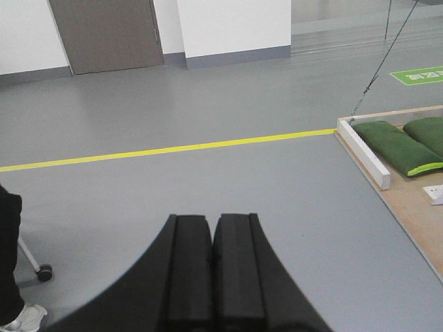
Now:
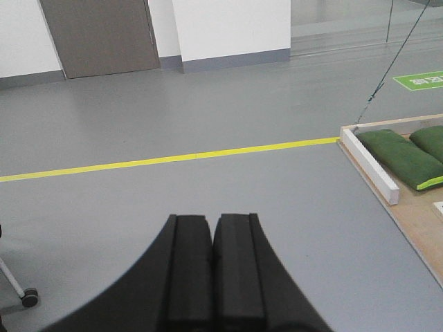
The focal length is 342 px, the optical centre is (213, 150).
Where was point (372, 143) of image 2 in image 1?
[366, 133]
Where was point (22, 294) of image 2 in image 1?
[38, 269]
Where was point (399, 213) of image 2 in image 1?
[390, 197]
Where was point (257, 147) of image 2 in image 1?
[257, 138]
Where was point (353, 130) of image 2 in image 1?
[349, 121]
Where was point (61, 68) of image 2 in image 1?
[68, 64]
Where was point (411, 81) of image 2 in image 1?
[407, 76]
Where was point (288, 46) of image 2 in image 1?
[289, 43]
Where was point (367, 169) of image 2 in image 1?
[361, 157]
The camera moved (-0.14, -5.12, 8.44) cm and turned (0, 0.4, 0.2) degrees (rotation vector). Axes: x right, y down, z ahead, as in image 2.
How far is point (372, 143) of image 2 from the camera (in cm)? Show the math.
In image 1: (366, 133)
Lens distortion: small
Corrected for the turn = (366, 133) rotated by (0, -0.4, -0.2) degrees = (363, 133)
Disparity in y = 133 - 143 = -10 px
Pixels from centre = 133 - 150 = -17 px
Depth = (focal length · move down - pixels from centre · move ahead) / disparity = (342 · (-5.12) - (-17) · 8.44) / (-10) = (-1751.04 - (-143.48)) / (-10) = -1607.56 / (-10) = 160.8 cm
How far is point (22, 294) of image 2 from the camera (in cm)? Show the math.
In image 1: (38, 269)
Lens distortion: small
Corrected for the turn = (38, 269) rotated by (0, -0.4, -0.2) degrees = (35, 270)
Disparity in y = 270 - 294 = -24 px
Pixels from centre = 270 - 150 = 120 px
Depth = (focal length · move down - pixels from centre · move ahead) / disparity = (342 · (-5.12) - 120 · 8.44) / (-24) = (-1751.04 - 1012.8) / (-24) = -2763.84 / (-24) = 115.2 cm
